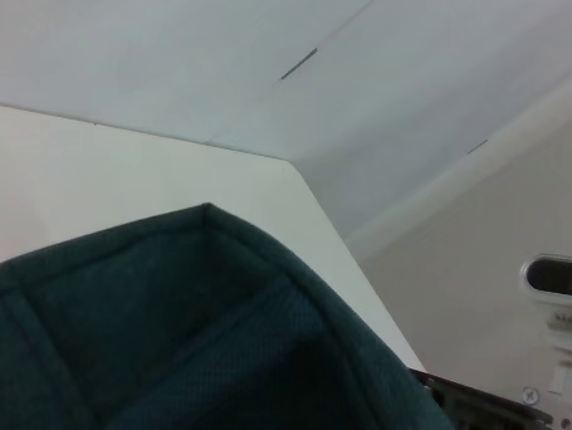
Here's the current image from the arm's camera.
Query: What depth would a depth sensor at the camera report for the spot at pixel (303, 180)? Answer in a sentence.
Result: The distance between the lens and the spot at pixel (303, 180) is 920 mm.
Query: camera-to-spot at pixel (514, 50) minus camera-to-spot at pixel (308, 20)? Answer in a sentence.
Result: The difference in camera distance, the spot at pixel (514, 50) minus the spot at pixel (308, 20), is 338 mm.
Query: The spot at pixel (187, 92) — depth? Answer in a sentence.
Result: The camera sees the spot at pixel (187, 92) at a depth of 629 mm.
